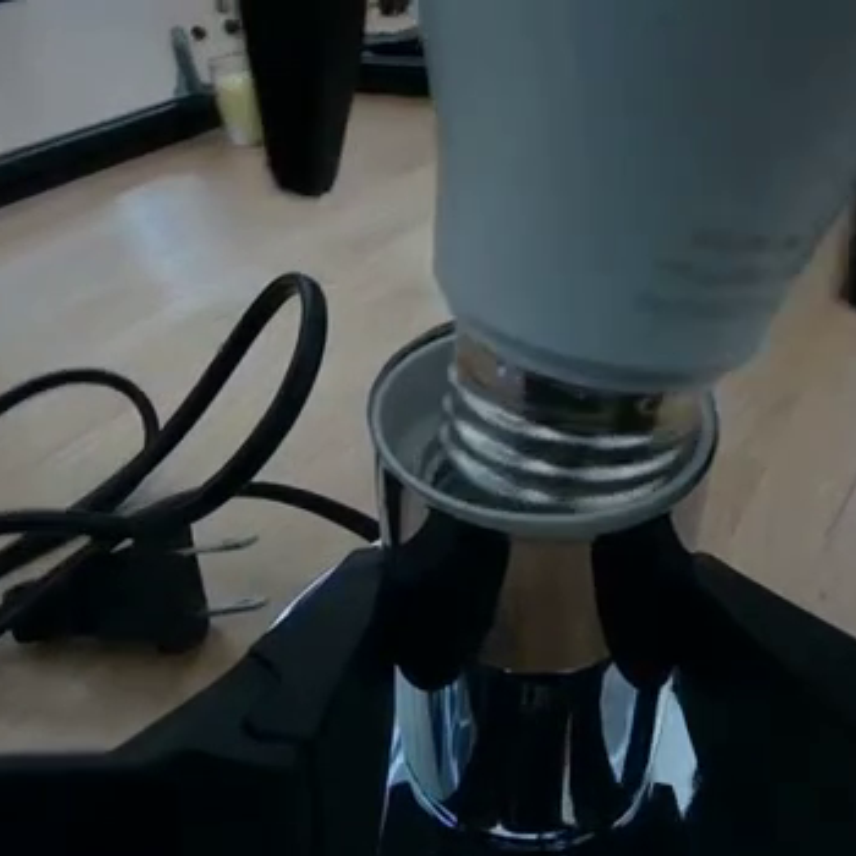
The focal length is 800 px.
**the move, not forward, that aims the claw at the two-pronged plug at (143, 595)? (Unit: m) Just the number. Positive means right and down.**
[-0.076, 0.028]

**What is the fingertip distance to the chrome lamp socket at (519, 737)? (Unit: m) Just the number.**
0.020

**Relative to the gripper's current aim, how far over and up or down is the lightbulb at (654, 172)? (Unit: m) Just the number. Count right and down as positive.**
[0.005, -0.055]

